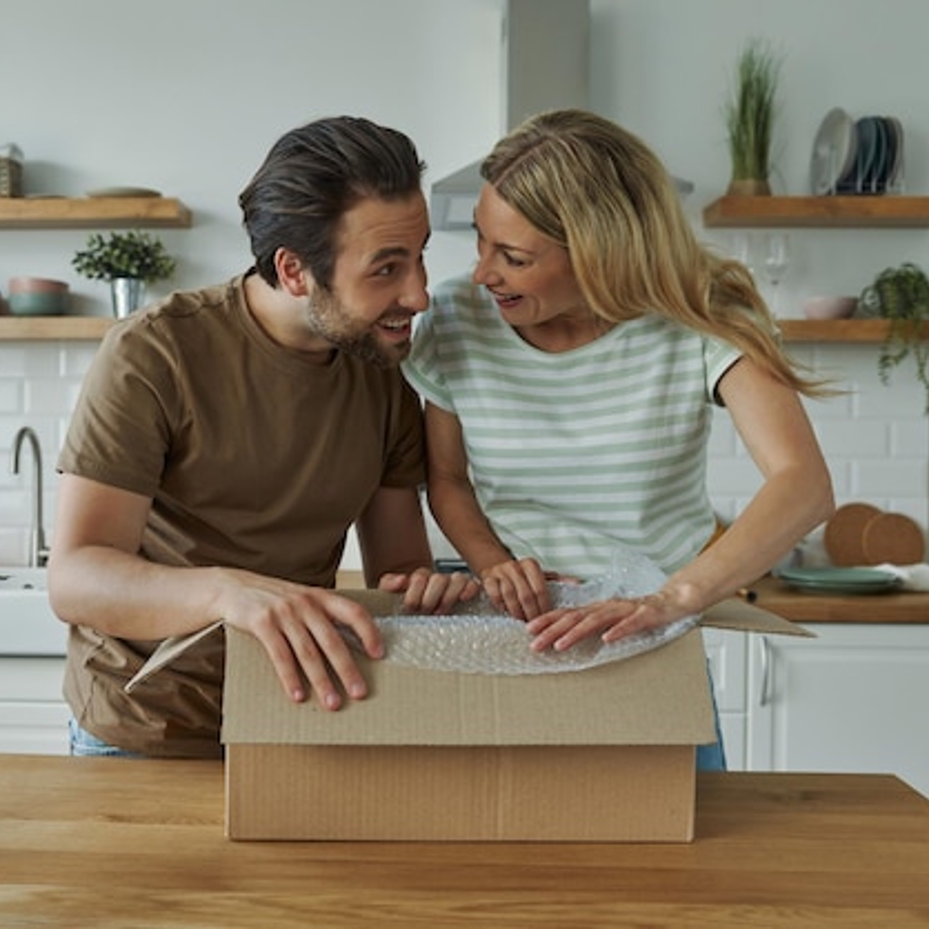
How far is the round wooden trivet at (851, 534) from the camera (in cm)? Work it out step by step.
Edges: (852, 502), (852, 566)
Actual span ≈ 16.6 cm
Span in the image = 566 - 502 = 64 px
Focal length ≈ 1390 px
Distance from the camera = focal length · actual span / span in the image = 1390 · 16.6 / 64 = 360.5 cm
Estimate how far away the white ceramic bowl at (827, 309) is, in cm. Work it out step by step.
Edges: (803, 309), (856, 306)
Actual span ≈ 13.8 cm
Span in the image = √((856 - 803)² + (309 - 306)²) = 53 px
Distance from the camera = focal length · actual span / span in the image = 1390 · 13.8 / 53 = 361.9 cm
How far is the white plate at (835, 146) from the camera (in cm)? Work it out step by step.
Edges: (841, 108), (824, 195)
Actual span ≈ 22.8 cm
Span in the image = √((841 - 824)² + (195 - 108)²) = 89 px
Distance from the camera = focal length · actual span / span in the image = 1390 · 22.8 / 89 = 356.1 cm
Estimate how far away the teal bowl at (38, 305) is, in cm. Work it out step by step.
Edges: (7, 304), (69, 303)
Actual span ≈ 16.2 cm
Span in the image = √((69 - 7)² + (304 - 303)²) = 62 px
Distance from the camera = focal length · actual span / span in the image = 1390 · 16.2 / 62 = 363.2 cm
